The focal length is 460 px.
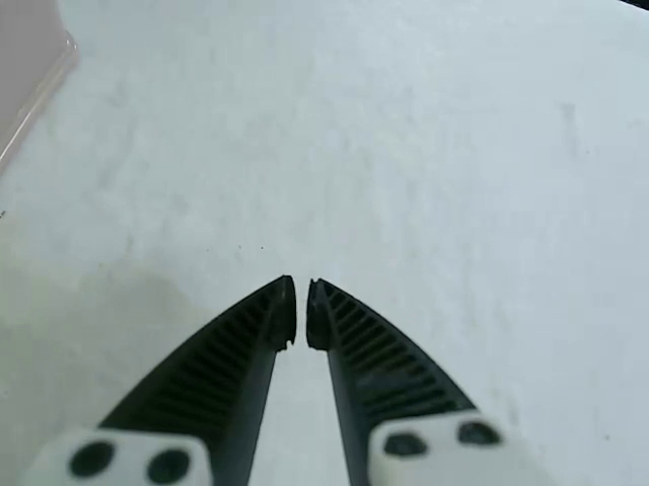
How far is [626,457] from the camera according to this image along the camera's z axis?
21.2 centimetres

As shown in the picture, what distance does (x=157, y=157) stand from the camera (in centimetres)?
22.8

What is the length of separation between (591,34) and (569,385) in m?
0.317

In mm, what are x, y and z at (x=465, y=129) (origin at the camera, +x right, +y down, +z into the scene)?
(93, -68, 293)

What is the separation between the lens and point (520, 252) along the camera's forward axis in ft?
0.838

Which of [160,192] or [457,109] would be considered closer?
[160,192]

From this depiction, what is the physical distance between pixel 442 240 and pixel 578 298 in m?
0.080

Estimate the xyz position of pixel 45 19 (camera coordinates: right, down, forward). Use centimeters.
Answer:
(-12.6, -10.0, 21.2)

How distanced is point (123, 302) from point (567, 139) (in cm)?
29.2

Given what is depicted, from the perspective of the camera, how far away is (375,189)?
25.1cm

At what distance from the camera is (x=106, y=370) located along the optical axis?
17.7 centimetres

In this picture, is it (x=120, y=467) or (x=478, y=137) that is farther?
(x=478, y=137)

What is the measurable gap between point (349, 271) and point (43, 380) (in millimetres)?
133

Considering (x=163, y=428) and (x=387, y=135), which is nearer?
(x=163, y=428)

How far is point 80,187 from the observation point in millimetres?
210

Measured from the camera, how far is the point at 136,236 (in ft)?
0.674

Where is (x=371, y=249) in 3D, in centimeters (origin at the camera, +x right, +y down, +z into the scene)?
(2.7, 0.7, 23.3)

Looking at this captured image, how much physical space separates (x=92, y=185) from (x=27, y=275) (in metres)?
0.049

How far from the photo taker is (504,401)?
21.1cm

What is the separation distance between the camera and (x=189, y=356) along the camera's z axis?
4.01 inches

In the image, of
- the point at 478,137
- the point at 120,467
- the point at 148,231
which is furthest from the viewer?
the point at 478,137

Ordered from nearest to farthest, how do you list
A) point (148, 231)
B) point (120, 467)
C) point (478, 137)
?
point (120, 467), point (148, 231), point (478, 137)

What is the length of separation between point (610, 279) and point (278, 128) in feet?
0.675
